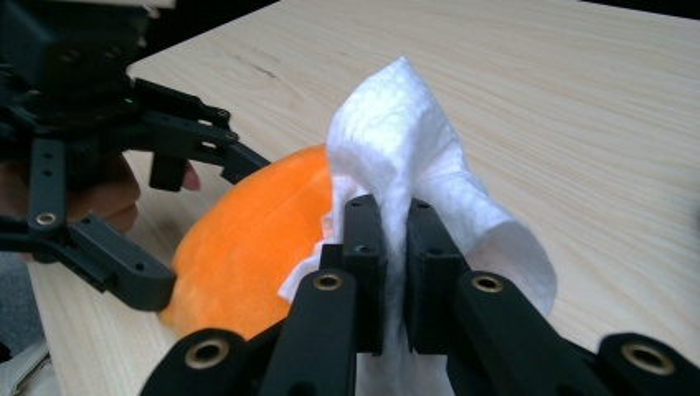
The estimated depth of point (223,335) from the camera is 57mm.
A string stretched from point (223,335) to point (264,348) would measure 9mm.
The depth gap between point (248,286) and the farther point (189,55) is 358mm.
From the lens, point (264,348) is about 62mm away.
